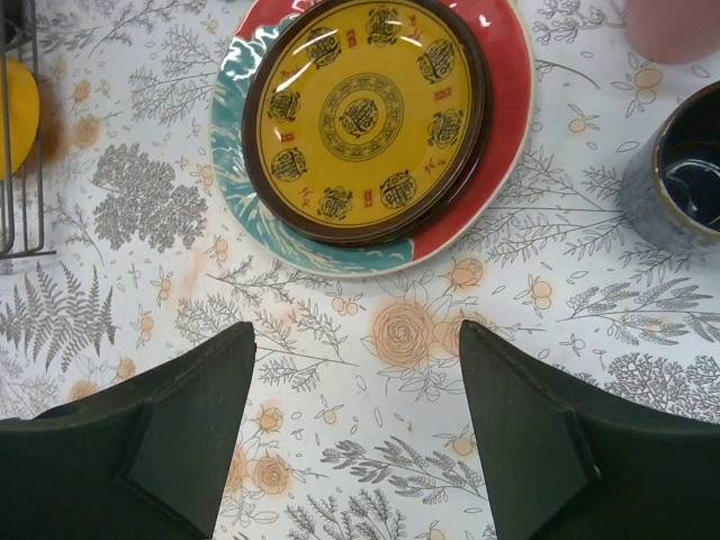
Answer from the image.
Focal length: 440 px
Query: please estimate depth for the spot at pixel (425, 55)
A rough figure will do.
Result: approximately 25 centimeters
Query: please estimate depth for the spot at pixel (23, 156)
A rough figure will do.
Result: approximately 37 centimeters
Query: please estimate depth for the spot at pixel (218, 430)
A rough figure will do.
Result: approximately 11 centimeters
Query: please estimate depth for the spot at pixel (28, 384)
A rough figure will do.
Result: approximately 40 centimeters
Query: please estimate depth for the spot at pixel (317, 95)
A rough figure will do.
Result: approximately 28 centimeters
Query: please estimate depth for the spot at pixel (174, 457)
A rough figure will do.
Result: approximately 9 centimeters
